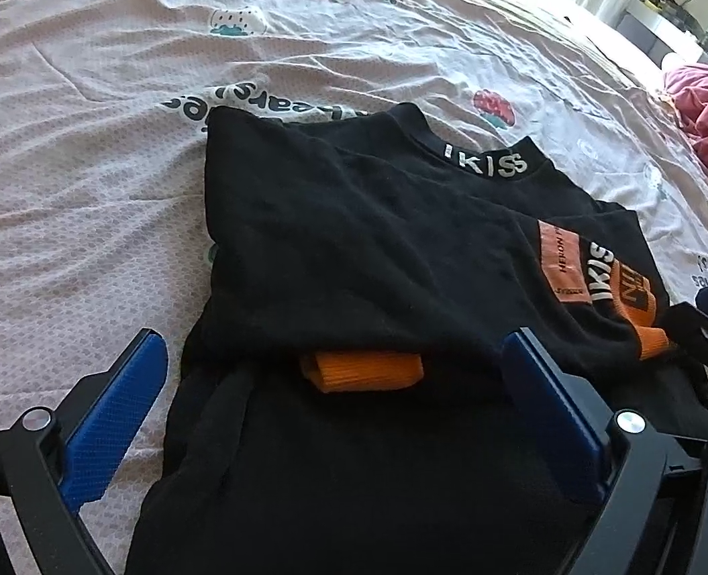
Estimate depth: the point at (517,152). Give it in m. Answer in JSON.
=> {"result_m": 0.343}
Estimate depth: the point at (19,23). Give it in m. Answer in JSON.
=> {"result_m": 0.235}
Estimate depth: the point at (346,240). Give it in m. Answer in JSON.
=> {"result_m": 0.204}
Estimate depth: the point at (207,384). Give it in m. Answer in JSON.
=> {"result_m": 0.158}
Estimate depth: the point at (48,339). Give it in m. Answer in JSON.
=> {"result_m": 0.148}
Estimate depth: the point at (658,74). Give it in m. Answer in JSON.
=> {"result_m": 1.097}
